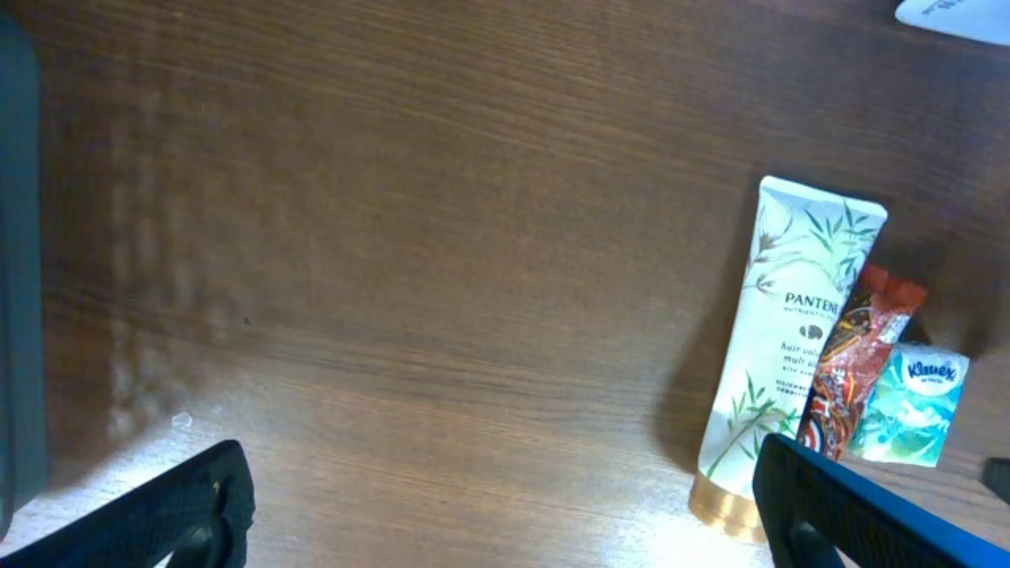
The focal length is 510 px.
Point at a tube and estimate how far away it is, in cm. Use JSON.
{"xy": [815, 226], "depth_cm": 29.6}
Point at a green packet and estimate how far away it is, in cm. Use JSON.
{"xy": [906, 420], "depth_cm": 31.2}
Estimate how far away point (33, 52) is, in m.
0.294
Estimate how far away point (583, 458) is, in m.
0.349
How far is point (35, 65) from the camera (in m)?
0.294
